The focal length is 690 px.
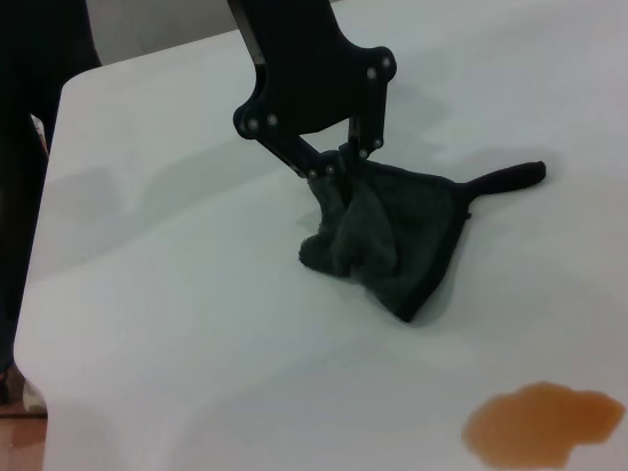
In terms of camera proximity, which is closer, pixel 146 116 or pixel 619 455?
pixel 619 455

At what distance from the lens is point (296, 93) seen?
336 mm

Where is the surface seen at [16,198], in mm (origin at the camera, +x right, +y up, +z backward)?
(-535, 67, -1265)

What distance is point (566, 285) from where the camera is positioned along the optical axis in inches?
12.97

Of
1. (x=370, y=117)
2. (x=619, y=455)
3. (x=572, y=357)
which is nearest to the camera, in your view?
(x=619, y=455)

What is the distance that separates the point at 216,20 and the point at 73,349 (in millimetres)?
1534

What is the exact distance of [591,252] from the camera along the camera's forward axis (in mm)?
343

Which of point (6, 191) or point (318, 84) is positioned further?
point (6, 191)

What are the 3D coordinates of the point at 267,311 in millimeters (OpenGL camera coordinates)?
(-25, -40, -367)

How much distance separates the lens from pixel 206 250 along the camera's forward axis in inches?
16.52

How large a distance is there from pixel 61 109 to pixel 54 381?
1.085 feet

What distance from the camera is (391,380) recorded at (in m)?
0.31

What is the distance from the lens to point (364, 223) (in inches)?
13.74

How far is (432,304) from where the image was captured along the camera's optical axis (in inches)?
13.33

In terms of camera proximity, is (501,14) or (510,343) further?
(501,14)

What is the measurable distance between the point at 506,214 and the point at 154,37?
59.85 inches

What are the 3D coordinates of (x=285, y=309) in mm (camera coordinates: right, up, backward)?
(-15, -39, -365)

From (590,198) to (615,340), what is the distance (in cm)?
10.2

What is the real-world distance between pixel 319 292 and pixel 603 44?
29.7 centimetres

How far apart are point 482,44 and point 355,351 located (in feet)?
1.02

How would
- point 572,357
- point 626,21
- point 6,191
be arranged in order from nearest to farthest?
point 572,357 < point 626,21 < point 6,191

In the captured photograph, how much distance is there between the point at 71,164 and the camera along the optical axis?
53.8cm

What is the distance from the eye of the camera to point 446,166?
0.43 meters
